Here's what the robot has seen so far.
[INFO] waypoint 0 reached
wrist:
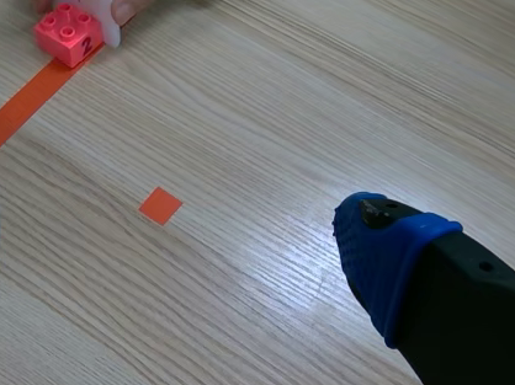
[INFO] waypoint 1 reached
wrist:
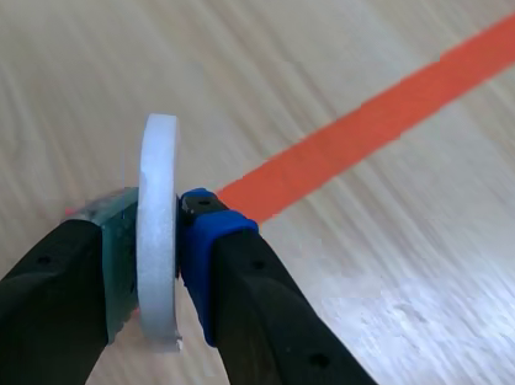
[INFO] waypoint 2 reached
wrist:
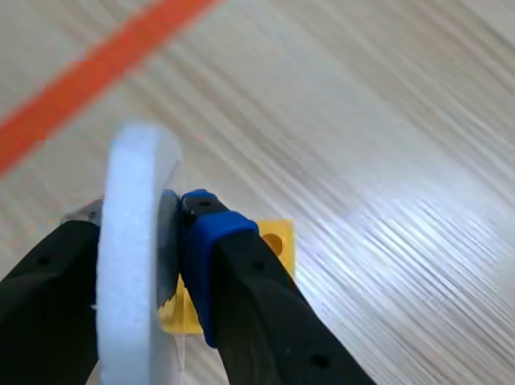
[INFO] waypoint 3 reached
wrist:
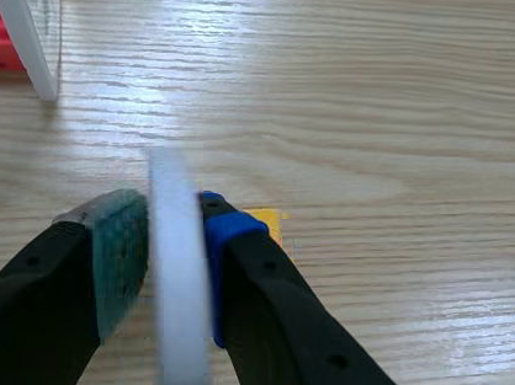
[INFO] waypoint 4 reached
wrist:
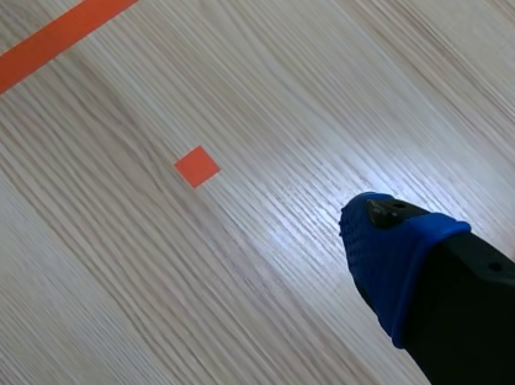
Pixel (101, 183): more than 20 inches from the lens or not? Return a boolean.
false

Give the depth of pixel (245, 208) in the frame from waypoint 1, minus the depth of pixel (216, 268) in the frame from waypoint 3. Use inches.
3.6 inches

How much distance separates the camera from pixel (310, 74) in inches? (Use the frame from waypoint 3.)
7.9 inches

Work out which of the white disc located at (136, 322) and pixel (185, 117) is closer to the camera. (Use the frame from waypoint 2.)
the white disc located at (136, 322)

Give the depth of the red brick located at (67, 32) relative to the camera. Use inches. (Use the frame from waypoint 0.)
12.2 inches

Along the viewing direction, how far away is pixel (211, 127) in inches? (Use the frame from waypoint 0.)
12.7 inches

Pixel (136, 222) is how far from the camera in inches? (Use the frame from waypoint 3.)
4.9 inches

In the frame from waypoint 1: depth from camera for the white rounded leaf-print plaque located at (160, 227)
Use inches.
4.1 inches

